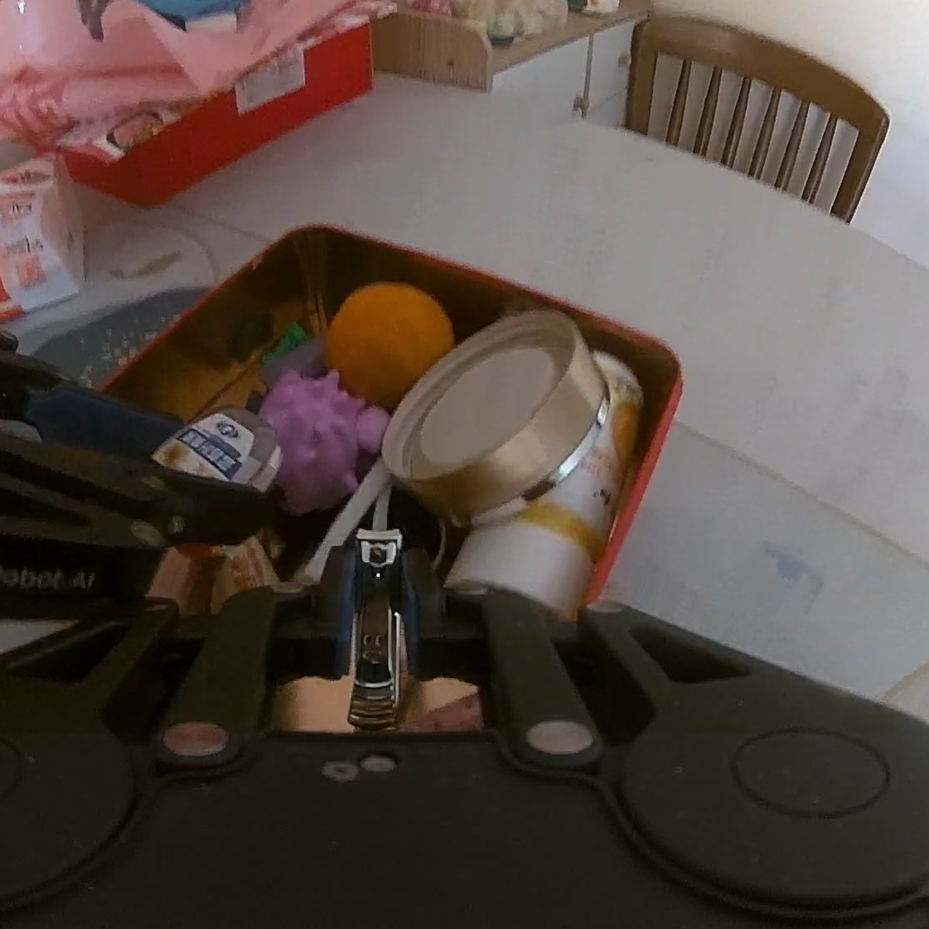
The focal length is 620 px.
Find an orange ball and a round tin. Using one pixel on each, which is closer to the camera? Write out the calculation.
Orange ball: pixel (391, 341), depth ≈ 23.3 cm
Round tin: pixel (510, 424), depth ≈ 17.6 cm
Depths: 17.6 < 23.3
Closer to the camera: round tin
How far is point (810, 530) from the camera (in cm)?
22.0
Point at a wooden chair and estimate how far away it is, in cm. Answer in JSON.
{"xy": [755, 55], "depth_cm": 72.1}
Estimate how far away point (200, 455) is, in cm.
17.9
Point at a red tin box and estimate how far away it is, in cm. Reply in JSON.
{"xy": [659, 433], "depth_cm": 18.5}
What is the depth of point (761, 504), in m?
0.232
